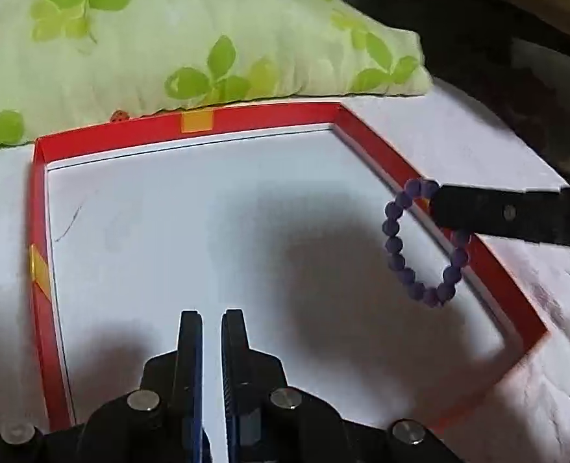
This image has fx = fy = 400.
Give the depth of the green clover-print pillow located at [76, 41] relative to the camera. Reply in plain English. Not visible? Then just say absent.
27.7 centimetres or so.

